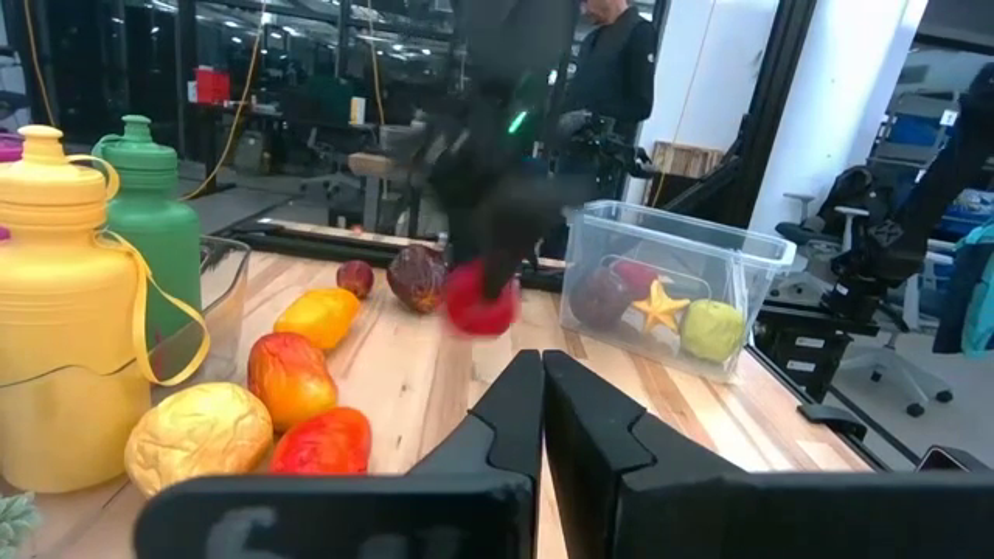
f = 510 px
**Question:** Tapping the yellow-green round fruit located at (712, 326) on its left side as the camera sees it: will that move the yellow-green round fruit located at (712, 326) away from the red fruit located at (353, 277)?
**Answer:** yes

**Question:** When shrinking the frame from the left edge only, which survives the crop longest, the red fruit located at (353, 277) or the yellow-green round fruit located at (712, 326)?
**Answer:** the yellow-green round fruit

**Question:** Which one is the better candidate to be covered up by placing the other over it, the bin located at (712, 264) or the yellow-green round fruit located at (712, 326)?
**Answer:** the yellow-green round fruit

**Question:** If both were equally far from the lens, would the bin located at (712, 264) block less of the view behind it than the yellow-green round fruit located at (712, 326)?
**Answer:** no

